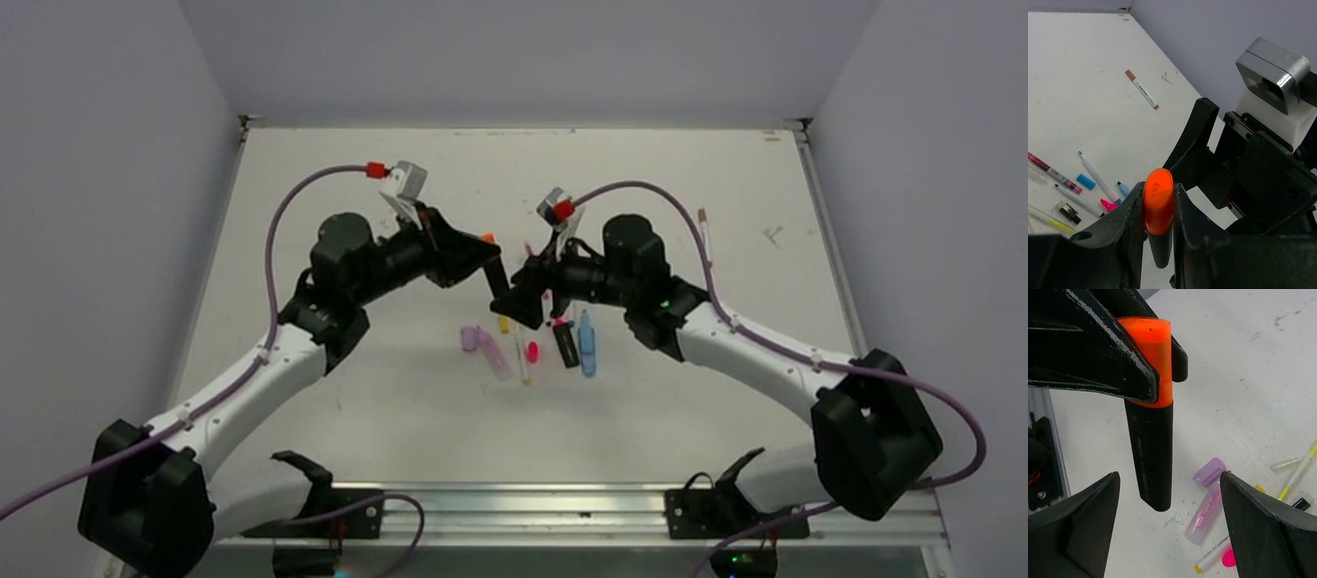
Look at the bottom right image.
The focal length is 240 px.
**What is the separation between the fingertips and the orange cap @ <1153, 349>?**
8.2 cm from the fingertips.

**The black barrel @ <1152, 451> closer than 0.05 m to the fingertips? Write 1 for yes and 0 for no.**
1

